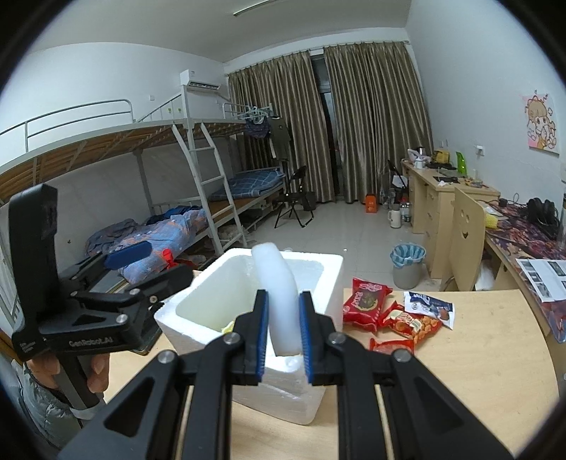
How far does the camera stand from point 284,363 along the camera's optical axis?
143 mm

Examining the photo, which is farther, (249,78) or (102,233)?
(249,78)

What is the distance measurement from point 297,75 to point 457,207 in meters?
3.337

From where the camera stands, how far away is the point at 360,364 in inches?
2.47

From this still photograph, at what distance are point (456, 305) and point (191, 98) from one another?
3.744m

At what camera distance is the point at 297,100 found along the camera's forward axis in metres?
3.013

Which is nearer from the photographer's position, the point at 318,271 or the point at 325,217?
the point at 318,271

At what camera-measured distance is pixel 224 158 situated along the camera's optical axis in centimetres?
353.2

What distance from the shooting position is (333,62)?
2.498 meters

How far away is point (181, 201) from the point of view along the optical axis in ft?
6.620

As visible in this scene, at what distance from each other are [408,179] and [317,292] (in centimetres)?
287.7

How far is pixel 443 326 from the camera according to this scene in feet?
0.942

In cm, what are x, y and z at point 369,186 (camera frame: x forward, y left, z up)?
(319.1, -137.4, 86.4)

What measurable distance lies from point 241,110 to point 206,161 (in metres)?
1.248

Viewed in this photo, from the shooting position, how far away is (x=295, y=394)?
6.16 inches

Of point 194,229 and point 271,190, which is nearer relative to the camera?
point 194,229

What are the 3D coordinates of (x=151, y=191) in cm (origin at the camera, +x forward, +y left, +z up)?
(226.3, 161.0, 60.5)

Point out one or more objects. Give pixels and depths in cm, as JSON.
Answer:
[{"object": "curved white foam strip", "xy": [279, 283], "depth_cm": 12.8}, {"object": "box", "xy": [297, 389], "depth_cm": 15.1}]
